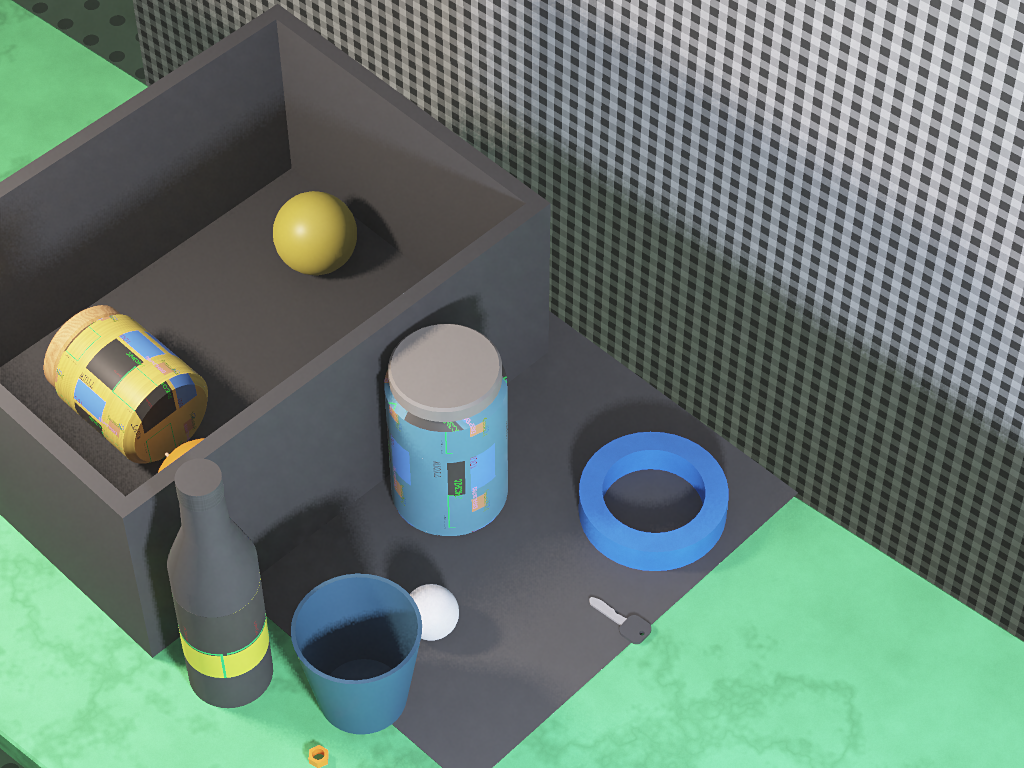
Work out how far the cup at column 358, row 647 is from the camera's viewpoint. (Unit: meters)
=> 1.76m
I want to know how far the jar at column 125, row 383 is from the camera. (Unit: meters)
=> 1.83m
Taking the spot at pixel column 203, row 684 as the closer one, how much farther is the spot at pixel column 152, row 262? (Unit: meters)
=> 0.27m
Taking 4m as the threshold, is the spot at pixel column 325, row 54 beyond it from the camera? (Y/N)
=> N
